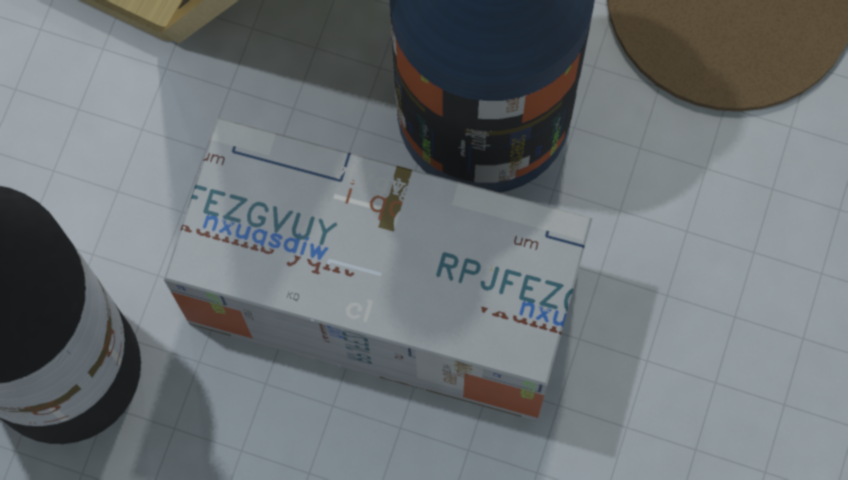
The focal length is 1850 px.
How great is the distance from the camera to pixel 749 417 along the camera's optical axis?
2.305ft

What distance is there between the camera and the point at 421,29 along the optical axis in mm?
606

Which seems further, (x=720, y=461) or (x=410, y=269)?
(x=720, y=461)

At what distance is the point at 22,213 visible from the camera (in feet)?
1.845

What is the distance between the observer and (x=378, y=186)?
0.656 meters

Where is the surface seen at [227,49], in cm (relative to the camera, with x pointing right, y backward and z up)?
(-7.9, -74.5, 7.7)

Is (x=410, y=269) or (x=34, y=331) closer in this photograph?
(x=34, y=331)

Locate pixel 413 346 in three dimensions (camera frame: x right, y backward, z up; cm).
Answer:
(-0.4, -64.0, -3.7)

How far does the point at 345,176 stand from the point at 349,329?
0.182 ft

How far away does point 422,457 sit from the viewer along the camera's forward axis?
69.9 cm

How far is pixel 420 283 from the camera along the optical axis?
64.6 centimetres

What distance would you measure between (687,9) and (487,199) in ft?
0.477

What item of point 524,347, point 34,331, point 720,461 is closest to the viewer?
point 34,331

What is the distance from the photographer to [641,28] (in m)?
0.742

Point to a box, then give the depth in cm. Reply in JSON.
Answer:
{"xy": [377, 268], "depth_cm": 64.7}

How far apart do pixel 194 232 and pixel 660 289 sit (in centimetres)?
18.5

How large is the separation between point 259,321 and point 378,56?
13.3cm

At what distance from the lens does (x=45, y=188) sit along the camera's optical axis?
0.730 meters
